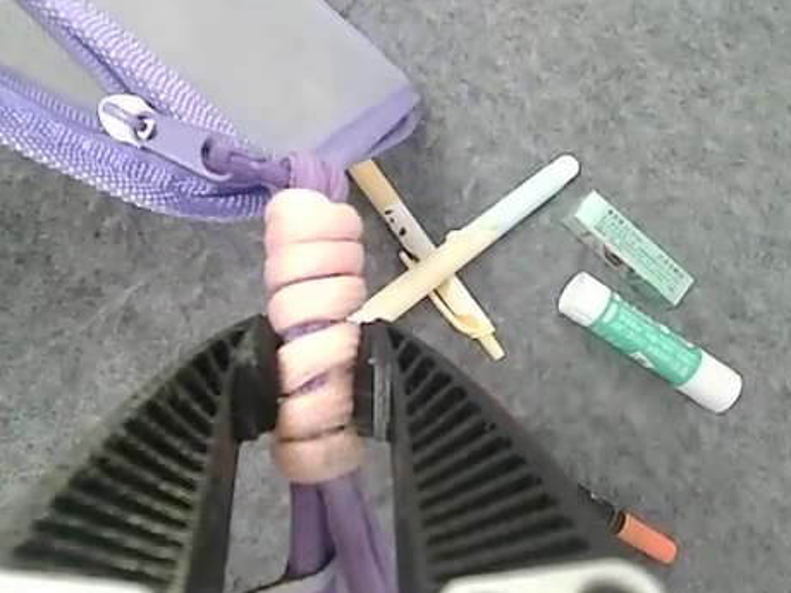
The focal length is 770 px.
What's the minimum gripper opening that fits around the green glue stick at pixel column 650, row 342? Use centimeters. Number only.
1.9
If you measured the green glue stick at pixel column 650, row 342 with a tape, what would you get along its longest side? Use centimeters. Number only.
8.4
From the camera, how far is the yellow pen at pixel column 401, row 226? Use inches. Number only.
12.9
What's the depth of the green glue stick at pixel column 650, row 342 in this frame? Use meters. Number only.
0.322
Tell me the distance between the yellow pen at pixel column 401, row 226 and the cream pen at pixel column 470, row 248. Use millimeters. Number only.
30
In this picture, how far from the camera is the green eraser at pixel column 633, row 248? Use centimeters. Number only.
33.7
